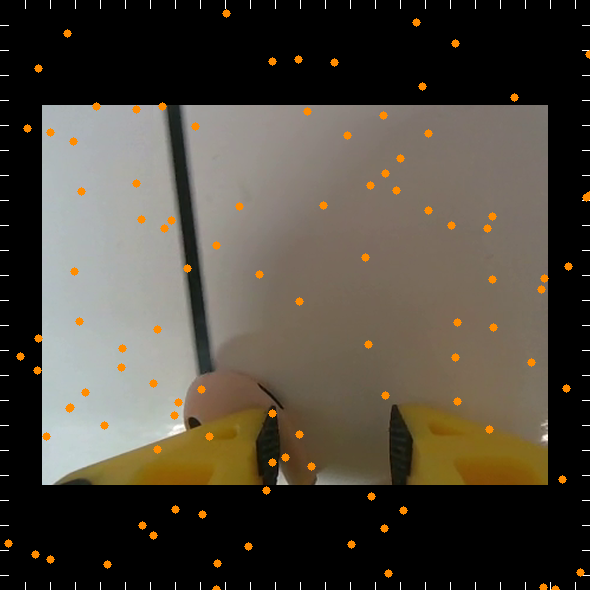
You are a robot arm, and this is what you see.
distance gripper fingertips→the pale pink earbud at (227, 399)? approx. 0.023 metres
